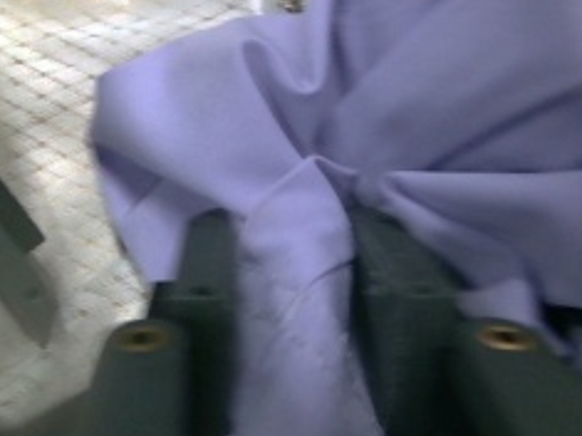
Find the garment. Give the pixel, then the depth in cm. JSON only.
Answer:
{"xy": [484, 110], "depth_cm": 8.8}

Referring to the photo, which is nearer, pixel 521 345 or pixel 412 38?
pixel 521 345

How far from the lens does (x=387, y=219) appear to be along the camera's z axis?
96mm

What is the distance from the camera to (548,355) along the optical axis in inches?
2.69

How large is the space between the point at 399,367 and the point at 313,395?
1.3 cm

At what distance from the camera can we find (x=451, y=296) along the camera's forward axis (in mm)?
75

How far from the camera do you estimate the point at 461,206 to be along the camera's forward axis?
89 mm

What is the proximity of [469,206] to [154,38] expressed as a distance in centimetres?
11.2

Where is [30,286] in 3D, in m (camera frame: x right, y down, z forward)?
(-0.056, 0.015, 0.110)

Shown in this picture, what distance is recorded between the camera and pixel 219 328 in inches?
2.91

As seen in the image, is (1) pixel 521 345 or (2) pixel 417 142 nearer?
(1) pixel 521 345

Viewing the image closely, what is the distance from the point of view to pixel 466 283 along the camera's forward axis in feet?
0.291

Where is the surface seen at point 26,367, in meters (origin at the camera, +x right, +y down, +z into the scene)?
(-0.061, 0.035, 0.119)

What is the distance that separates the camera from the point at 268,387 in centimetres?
8.0

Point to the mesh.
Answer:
(53, 73)

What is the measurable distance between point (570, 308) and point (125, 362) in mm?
64

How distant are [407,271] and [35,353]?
0.089 meters

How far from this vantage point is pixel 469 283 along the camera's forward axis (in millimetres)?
88
